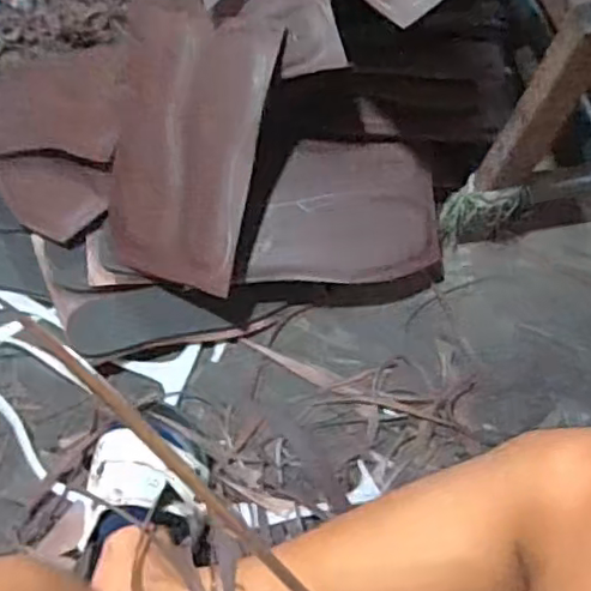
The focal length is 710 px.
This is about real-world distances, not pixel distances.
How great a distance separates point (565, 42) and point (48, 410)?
59.6 cm

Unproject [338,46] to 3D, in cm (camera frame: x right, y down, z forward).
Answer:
(4.1, -23.1, 66.3)

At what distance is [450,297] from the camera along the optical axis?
77.7 cm

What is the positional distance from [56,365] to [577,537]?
1.793 feet

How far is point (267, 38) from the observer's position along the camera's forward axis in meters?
0.679

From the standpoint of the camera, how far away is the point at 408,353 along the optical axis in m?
0.738

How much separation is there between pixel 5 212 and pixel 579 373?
648 mm

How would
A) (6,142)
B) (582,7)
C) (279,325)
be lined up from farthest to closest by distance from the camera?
1. (6,142)
2. (279,325)
3. (582,7)

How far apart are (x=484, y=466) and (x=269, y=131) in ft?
1.399

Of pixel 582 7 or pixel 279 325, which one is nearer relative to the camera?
pixel 582 7

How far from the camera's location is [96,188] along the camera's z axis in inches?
30.61

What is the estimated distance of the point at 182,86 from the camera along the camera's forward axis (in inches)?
28.15

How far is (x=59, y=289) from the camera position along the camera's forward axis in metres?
0.765

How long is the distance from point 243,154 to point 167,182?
9.3 centimetres

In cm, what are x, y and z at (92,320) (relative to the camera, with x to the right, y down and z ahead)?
(-20.6, 2.6, 74.7)

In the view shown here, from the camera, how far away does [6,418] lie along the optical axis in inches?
27.98

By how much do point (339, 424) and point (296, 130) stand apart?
308mm

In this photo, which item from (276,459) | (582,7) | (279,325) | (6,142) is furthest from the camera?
(6,142)

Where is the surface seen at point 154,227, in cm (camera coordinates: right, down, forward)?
(-14.1, -6.9, 73.1)

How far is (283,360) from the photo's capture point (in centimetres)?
74.2

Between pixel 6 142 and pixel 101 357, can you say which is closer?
pixel 101 357

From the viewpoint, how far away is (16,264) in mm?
793

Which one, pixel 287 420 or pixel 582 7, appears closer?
pixel 582 7
